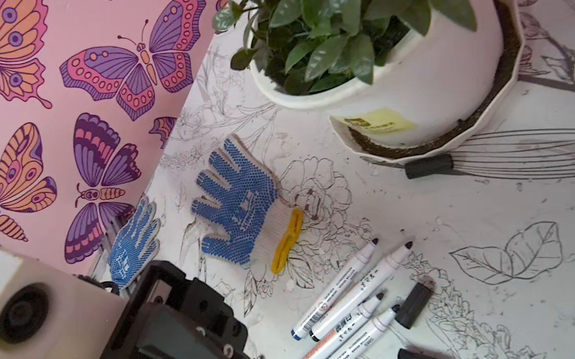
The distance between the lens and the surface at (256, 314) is 0.40 metres.
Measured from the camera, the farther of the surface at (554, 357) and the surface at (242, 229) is the surface at (242, 229).
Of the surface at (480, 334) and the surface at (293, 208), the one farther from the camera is the surface at (293, 208).
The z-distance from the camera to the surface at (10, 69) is 0.50 metres.
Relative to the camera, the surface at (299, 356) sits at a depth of 0.36 metres.
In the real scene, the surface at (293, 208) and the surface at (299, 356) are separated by 0.15 metres, point to point.
